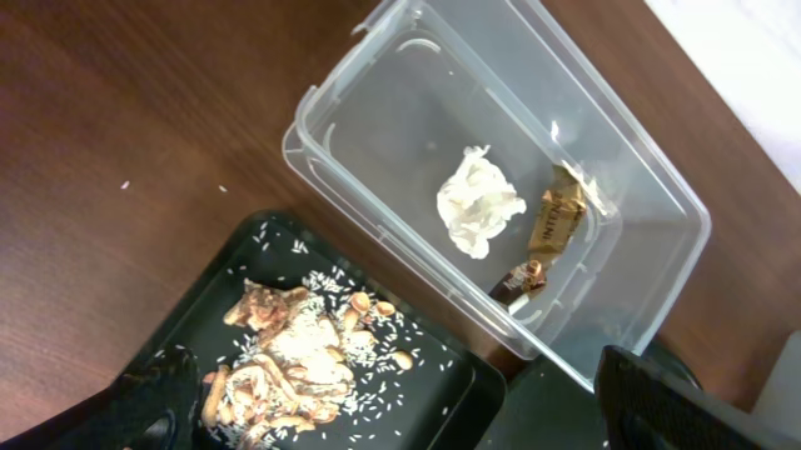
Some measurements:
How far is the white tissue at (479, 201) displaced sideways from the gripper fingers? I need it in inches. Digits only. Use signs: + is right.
2.6
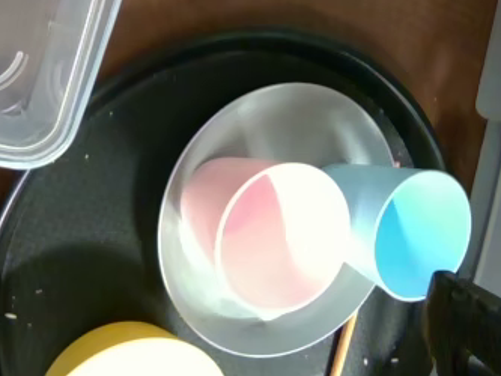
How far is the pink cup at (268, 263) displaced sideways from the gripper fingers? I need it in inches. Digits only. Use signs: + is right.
1.6
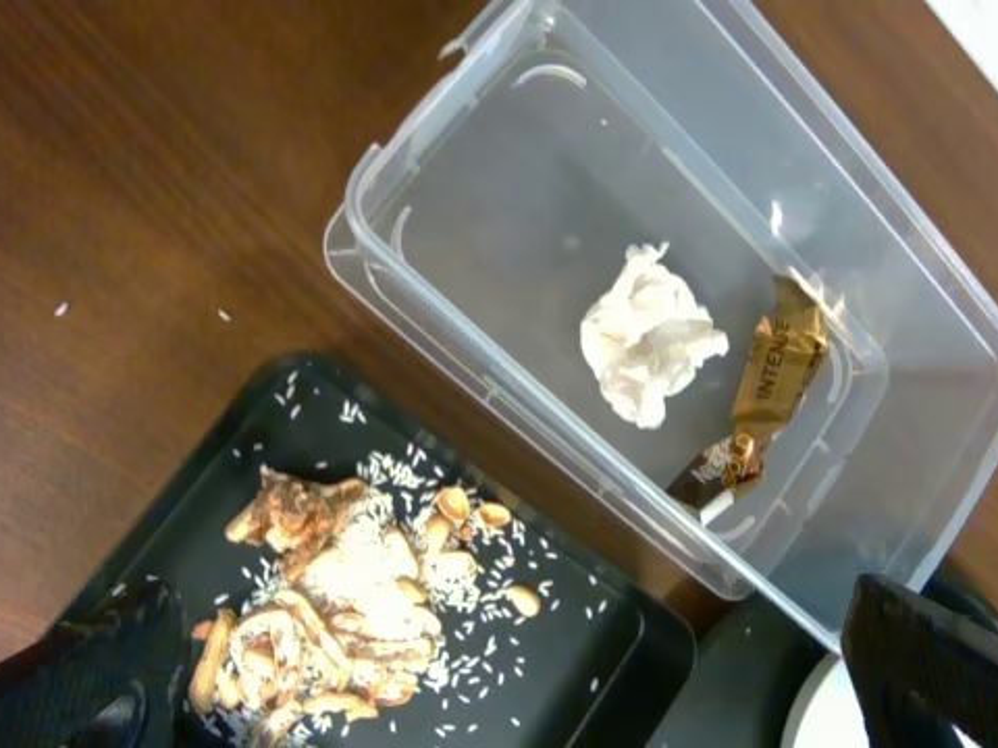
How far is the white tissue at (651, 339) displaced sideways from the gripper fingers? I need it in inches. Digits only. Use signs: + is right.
2.6
